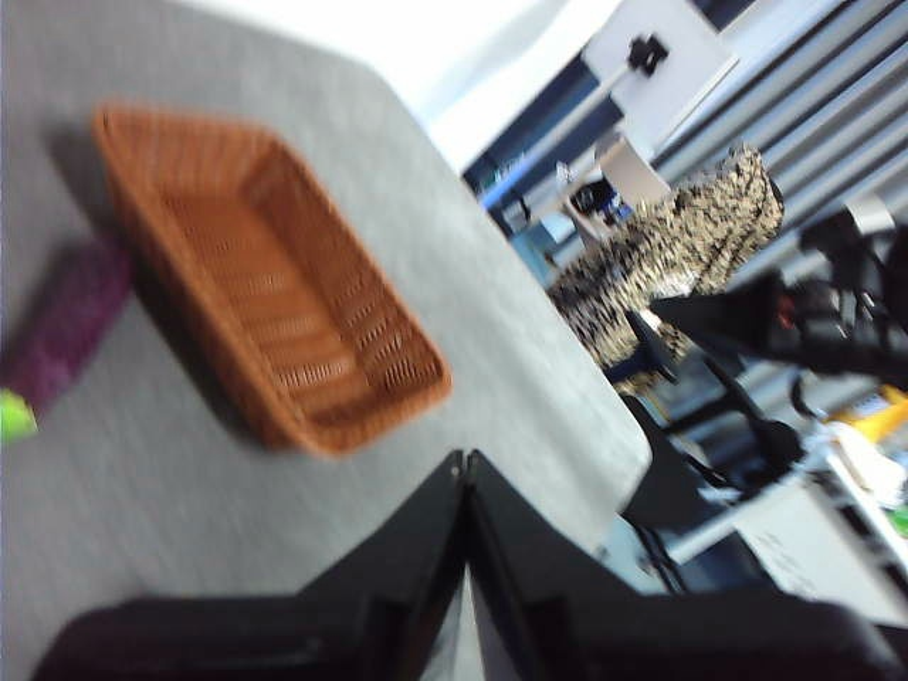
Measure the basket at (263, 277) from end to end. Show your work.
Real size: about 27.9 cm
Endpoints: (147, 109), (376, 436)
Apparent size = sqrt((376 - 147)^2 + (436 - 109)^2) = 399 px
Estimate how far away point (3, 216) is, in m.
0.404
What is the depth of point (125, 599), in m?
0.322
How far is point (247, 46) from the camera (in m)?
0.777
